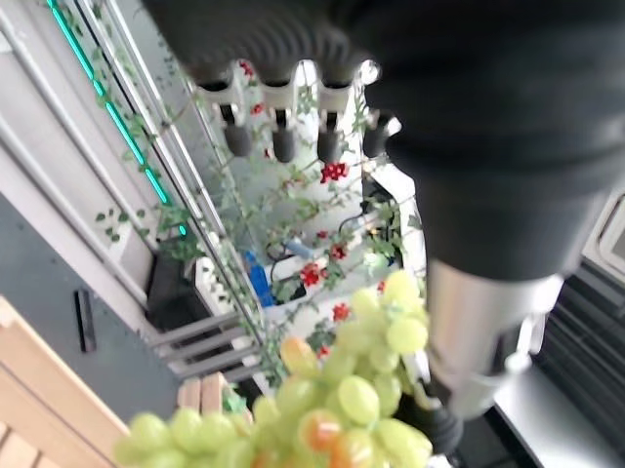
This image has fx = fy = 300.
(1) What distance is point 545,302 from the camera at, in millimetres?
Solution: 84mm.
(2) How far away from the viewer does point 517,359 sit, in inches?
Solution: 3.8in.
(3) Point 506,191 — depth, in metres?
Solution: 0.062m.
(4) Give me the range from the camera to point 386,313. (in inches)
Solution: 6.8in.
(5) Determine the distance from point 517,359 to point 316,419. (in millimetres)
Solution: 81mm.
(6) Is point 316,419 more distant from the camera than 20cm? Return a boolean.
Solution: False
